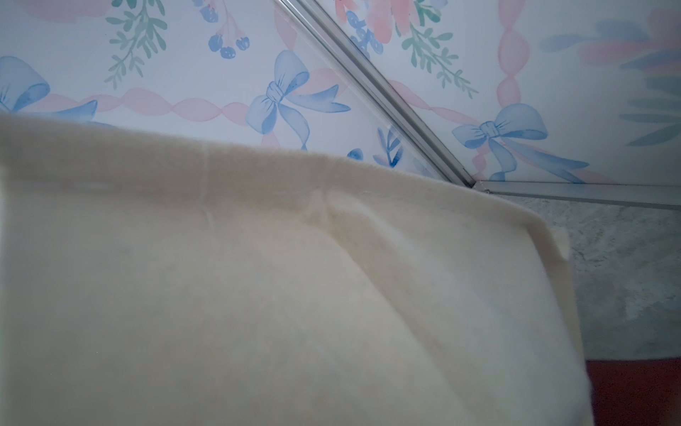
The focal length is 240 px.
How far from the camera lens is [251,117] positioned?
41.4 cm

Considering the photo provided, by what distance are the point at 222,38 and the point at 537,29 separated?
409 millimetres

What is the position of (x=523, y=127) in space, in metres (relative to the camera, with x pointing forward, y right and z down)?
(0.301, 0.249, -0.100)

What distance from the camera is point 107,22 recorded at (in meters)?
0.353

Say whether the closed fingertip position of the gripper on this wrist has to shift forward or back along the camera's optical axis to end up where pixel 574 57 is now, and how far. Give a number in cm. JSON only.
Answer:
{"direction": "forward", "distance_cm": 11.7}

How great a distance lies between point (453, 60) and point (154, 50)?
0.435 m

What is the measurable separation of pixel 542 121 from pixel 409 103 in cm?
19.3

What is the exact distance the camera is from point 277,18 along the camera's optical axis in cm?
39.1

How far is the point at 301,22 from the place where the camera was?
0.390m

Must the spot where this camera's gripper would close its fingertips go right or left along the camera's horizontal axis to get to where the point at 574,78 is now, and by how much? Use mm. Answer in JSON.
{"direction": "right", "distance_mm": 233}

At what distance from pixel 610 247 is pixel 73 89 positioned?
0.687m

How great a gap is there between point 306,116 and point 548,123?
0.338m

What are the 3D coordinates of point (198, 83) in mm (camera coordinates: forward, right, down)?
(389, -208, -196)

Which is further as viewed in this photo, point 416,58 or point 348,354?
point 416,58

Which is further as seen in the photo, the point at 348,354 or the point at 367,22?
the point at 367,22

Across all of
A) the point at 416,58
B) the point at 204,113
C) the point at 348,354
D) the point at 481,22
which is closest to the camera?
the point at 348,354

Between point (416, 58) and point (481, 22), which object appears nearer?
point (481, 22)

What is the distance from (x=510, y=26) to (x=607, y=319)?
254 mm

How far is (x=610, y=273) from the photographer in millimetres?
210

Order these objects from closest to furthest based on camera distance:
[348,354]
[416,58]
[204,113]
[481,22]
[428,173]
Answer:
[348,354], [481,22], [416,58], [204,113], [428,173]

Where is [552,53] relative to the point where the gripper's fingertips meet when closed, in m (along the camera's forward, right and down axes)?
(0.127, 0.210, -0.188)

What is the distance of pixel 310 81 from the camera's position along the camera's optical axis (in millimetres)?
420

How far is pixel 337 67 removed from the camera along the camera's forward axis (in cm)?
41.6

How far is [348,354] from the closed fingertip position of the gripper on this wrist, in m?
0.025

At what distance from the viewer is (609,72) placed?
204mm

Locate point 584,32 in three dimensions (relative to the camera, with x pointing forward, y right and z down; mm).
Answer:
(196, 212, -138)

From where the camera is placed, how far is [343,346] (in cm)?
11.7
